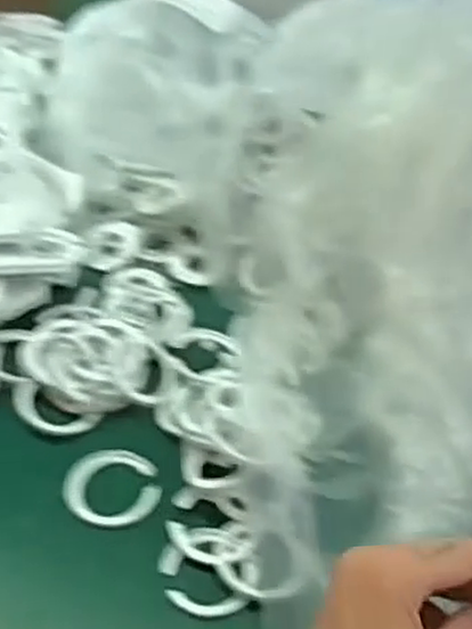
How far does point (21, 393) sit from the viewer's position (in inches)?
21.09

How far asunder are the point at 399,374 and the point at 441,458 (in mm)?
85

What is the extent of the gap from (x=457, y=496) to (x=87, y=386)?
0.241 m

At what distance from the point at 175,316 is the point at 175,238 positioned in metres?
0.097

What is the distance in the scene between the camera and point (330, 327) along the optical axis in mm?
586

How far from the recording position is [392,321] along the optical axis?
21.90 inches

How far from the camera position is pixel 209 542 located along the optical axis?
47.1cm

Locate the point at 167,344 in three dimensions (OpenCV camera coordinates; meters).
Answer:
(-0.047, 0.021, 0.570)

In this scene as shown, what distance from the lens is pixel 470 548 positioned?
0.357 m

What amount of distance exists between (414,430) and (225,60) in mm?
412

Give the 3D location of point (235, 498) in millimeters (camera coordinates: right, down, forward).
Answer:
(0, 105, 473)

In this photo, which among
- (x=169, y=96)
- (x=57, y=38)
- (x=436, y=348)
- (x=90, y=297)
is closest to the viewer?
(x=436, y=348)

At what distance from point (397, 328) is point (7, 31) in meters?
0.507

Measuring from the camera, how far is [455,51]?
52.4 centimetres

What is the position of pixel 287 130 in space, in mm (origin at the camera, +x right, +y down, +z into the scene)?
(43, -153, 678)

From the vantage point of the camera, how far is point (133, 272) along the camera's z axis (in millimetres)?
652

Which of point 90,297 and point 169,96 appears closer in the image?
point 90,297

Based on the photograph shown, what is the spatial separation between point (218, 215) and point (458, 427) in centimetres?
26.5

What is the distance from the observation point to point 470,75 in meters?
0.503

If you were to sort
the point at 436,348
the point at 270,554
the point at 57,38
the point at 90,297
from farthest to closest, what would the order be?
the point at 57,38, the point at 90,297, the point at 436,348, the point at 270,554

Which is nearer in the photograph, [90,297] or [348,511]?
[348,511]

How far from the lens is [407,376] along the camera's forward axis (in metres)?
0.525

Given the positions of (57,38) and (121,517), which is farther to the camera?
(57,38)
